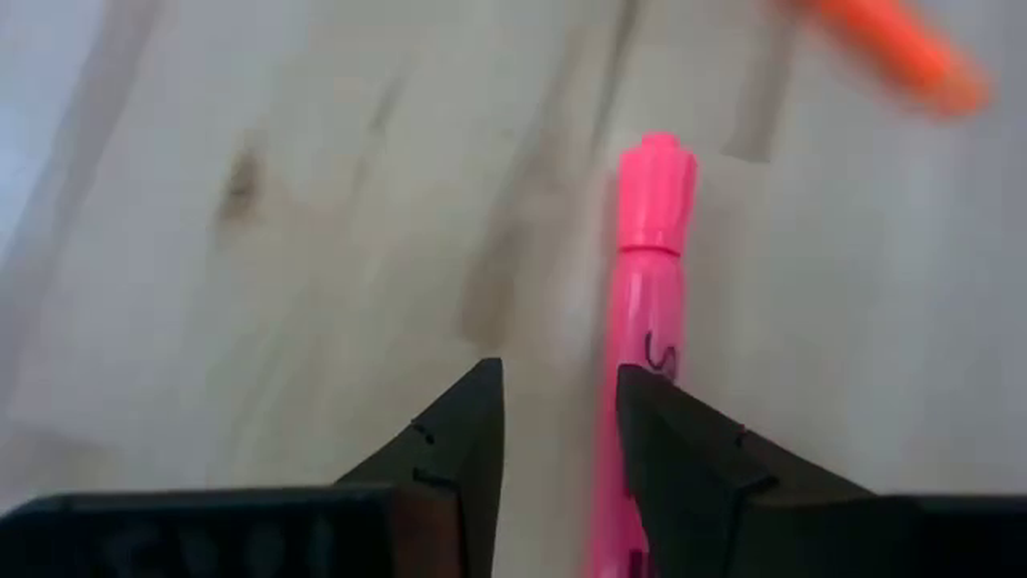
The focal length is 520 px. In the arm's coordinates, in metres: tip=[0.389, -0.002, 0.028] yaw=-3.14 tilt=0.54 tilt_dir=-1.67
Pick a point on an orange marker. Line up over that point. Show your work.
Orange marker: pixel (883, 24)
Where the gripper would land: (554, 386)
Gap right in the image ≈ 0.085 m
Gap up in the image ≈ 0.092 m
Image right, in the arm's axes = (cos(yaw), sin(yaw)) = (cos(-3.14), sin(-3.14)) = (-1.000, -0.002)
Image up, in the arm's axes = (-sin(yaw), cos(yaw)) = (0.002, -1.000)
Move = gap right × image right + gap up × image up = 0.085 × (-1.000, -0.002) + 0.092 × (0.002, -1.000) = (-0.085, -0.092) m
Target = tip + move = (0.389, -0.002) + (-0.085, -0.092) = (0.304, -0.094) m
Length of the move = √((-0.085)² + (-0.092)²) = 0.125 m
Lined up to begin with (within 0.02 m)? 0.125 ≥ 0.02, so no
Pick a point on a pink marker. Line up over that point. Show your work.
Pink marker: pixel (658, 162)
Where the gripper would land: (554, 386)
Gap right in the image ≈ 0.023 m
Gap up in the image ≈ 0.052 m
Image right, in the arm's axes = (cos(yaw), sin(yaw)) = (cos(-3.14), sin(-3.14)) = (-1.000, -0.002)
Image up, in the arm's axes = (-sin(yaw), cos(yaw)) = (0.002, -1.000)
Move = gap right × image right + gap up × image up = 0.023 × (-1.000, -0.002) + 0.052 × (0.002, -1.000) = (-0.023, -0.052) m
Target = tip + move = (0.389, -0.002) + (-0.023, -0.052) = (0.366, -0.054) m
Length of the move = √((-0.023)² + (-0.052)²) = 0.057 m
Lined up to begin with (within 0.02 m)? 0.057 ≥ 0.02, so no
